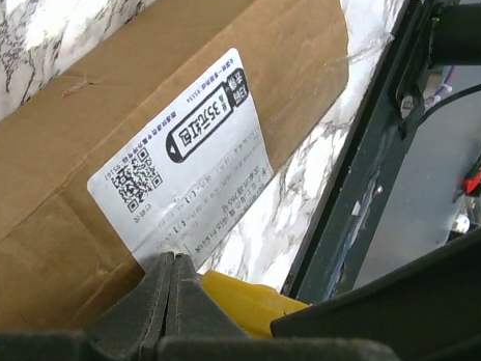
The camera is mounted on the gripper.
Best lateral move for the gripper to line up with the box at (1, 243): left.
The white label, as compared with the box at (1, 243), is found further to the right in the image.
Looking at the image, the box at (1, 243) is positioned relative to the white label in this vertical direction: down.
